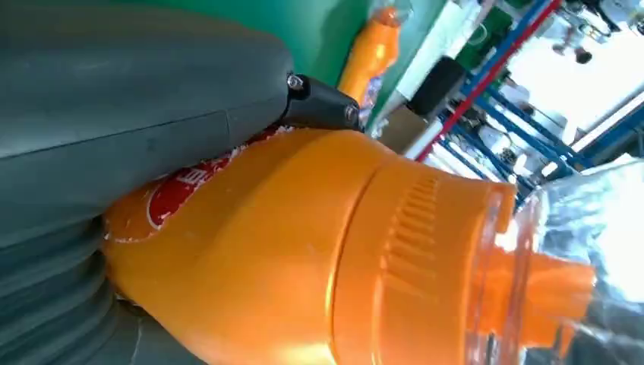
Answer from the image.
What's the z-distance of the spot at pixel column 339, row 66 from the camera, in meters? Around 0.541 meters.
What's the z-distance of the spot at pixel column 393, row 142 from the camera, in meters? Around 1.041 meters.
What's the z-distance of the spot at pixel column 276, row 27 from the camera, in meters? Around 0.366 meters.
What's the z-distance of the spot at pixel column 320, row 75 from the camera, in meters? Around 0.520 meters.
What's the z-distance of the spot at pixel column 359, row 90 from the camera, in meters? Around 0.515 meters.
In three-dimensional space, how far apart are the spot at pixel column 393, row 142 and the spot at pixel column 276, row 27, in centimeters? Around 72.8 centimeters.
